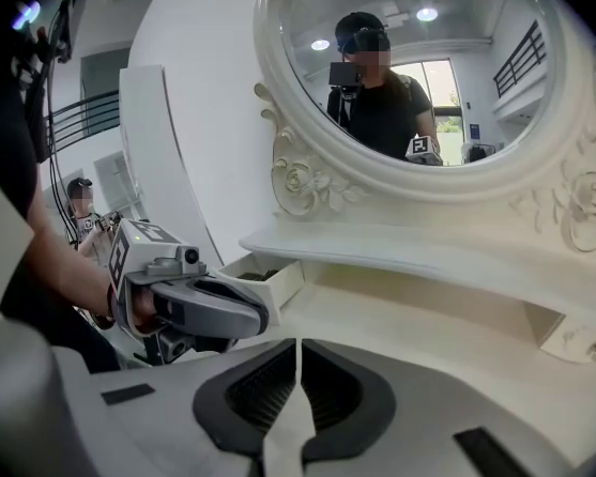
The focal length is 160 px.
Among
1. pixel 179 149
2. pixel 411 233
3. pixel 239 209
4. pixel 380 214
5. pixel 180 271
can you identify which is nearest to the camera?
pixel 180 271

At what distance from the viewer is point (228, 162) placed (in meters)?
0.52

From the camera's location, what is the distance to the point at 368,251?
0.20 metres

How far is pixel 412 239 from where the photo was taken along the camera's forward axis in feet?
0.67

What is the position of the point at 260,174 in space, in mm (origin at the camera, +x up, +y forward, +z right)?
(186, 455, -108)

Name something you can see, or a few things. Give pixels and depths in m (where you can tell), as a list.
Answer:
- oval mirror (418, 74)
- drawer (271, 279): 0.231 m

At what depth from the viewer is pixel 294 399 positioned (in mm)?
123

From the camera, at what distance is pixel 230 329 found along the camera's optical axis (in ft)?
0.35

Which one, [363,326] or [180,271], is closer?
[180,271]

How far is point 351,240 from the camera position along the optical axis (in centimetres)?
24.0

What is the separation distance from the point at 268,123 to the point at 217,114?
0.24m

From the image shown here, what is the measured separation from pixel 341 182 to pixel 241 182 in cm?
37.3

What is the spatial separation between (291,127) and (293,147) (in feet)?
0.12

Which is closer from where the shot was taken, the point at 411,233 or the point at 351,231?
the point at 411,233

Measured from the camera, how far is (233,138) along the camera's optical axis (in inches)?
18.06

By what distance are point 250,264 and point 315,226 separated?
16.8 cm

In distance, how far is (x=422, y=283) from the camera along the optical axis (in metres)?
0.23

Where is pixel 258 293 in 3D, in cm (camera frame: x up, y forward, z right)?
(-7.6, 21.4, -5.6)
